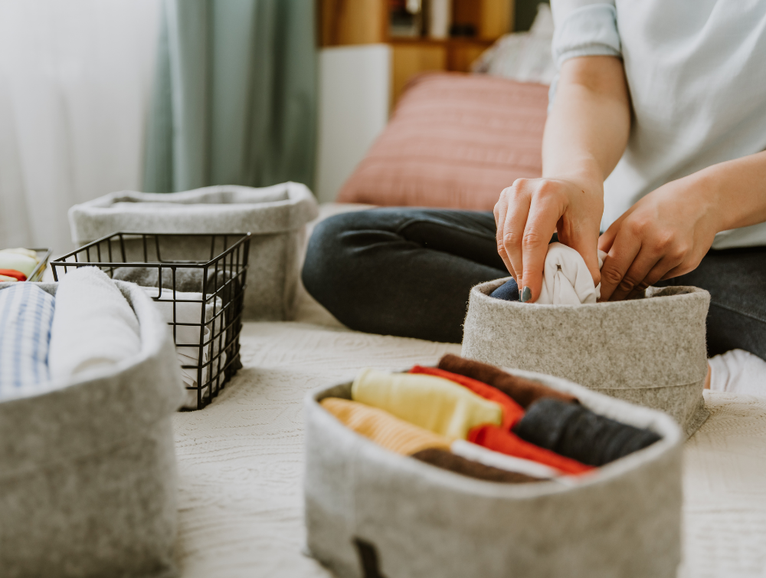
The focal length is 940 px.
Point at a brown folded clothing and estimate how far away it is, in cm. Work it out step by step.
Pixel: (502, 381)
Edge pixels: (440, 359), (575, 401)
Apparent size = sqrt((575 - 440)^2 + (401 - 359)^2) = 141 px
Actual size: about 11.2 cm
Depth = focal length * actual size / apparent size = 940 * 11.2 / 141 = 74.7 cm
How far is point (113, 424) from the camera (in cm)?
66.3
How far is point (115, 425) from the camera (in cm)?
66.4
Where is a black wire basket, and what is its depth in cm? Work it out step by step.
Pixel: (182, 295)
Edge pixels: (126, 232), (240, 367)
Apparent size = sqrt((240 - 126)^2 + (367 - 232)^2) = 177 px
Actual size: about 20.3 cm
Depth = focal length * actual size / apparent size = 940 * 20.3 / 177 = 107.8 cm
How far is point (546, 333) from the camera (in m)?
0.836
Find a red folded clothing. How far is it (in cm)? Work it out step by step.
Pixel: (523, 448)
Edge pixels: (469, 431), (594, 468)
Apparent size = sqrt((594 - 469)^2 + (468 - 431)^2) = 130 px
Actual size: about 9.1 cm
Depth = focal length * actual size / apparent size = 940 * 9.1 / 130 = 65.8 cm
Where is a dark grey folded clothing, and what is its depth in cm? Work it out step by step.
Pixel: (581, 433)
Edge pixels: (519, 421), (657, 441)
Apparent size = sqrt((657 - 519)^2 + (441 - 421)^2) = 139 px
Actual size: about 9.8 cm
Depth = focal length * actual size / apparent size = 940 * 9.8 / 139 = 66.3 cm
